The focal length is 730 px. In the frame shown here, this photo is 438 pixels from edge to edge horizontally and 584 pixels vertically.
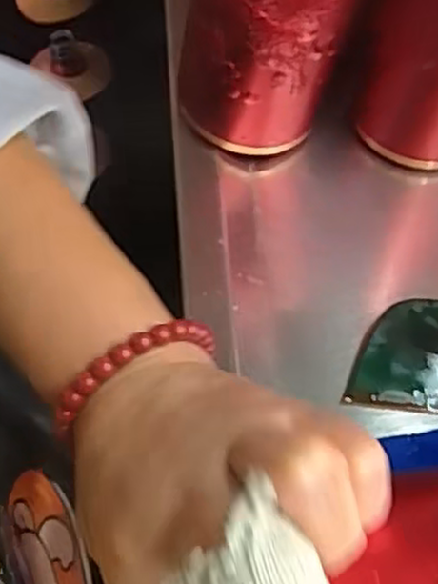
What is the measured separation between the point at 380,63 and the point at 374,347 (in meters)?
0.157

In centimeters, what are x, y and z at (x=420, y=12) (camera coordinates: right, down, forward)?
(10.1, -13.9, 37.8)

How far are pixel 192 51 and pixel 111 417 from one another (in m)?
0.221

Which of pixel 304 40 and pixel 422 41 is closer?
pixel 304 40

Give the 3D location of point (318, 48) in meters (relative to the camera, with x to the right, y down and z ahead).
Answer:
(0.048, -0.117, 0.364)

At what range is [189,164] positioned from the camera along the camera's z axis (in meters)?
0.438

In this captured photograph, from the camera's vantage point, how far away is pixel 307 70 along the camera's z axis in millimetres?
373

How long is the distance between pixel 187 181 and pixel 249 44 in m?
0.110

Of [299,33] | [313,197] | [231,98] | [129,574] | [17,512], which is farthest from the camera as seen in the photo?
[313,197]

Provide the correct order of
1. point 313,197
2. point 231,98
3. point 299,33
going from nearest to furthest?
1. point 299,33
2. point 231,98
3. point 313,197

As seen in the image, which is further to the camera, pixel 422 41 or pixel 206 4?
pixel 422 41

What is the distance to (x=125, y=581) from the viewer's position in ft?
0.619

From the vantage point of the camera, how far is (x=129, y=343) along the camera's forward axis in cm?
24.7

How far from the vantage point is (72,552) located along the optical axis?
323 mm

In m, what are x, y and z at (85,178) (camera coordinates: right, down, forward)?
(-0.063, -0.053, 0.350)

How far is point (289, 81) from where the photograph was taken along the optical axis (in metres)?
0.377

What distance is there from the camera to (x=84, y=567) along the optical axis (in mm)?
329

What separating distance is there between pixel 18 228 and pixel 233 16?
0.154 metres

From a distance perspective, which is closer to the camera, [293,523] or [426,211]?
[293,523]

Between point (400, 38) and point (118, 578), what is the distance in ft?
1.030

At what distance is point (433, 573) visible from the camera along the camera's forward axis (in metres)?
0.192

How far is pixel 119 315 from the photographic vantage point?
25.4cm

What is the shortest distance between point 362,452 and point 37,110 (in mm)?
181
